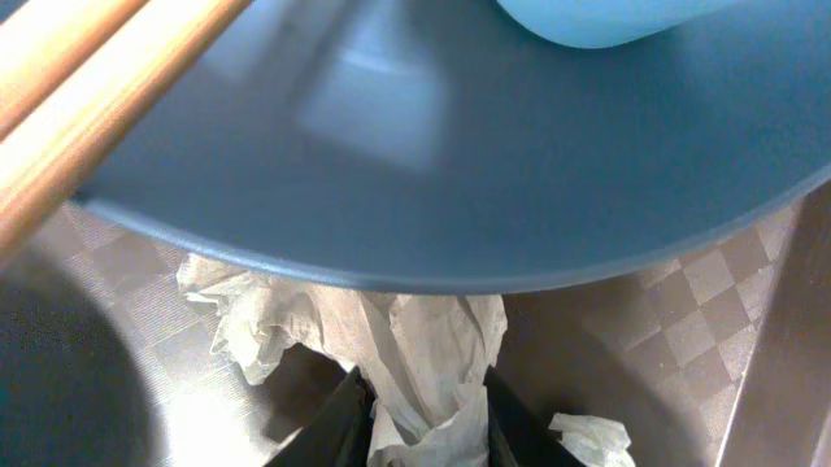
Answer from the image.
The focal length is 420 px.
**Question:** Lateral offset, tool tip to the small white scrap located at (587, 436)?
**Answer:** 4.5cm right to line up with the small white scrap located at (587, 436).

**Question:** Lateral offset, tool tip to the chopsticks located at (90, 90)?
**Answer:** 3.2cm left to line up with the chopsticks located at (90, 90).

